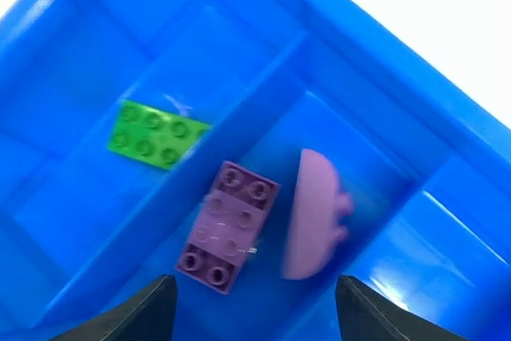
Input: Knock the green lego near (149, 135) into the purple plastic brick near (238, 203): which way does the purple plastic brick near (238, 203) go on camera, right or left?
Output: right
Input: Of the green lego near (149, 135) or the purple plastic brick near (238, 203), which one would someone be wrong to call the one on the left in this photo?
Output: the purple plastic brick
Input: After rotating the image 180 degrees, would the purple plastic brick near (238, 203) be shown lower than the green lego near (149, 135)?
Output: no
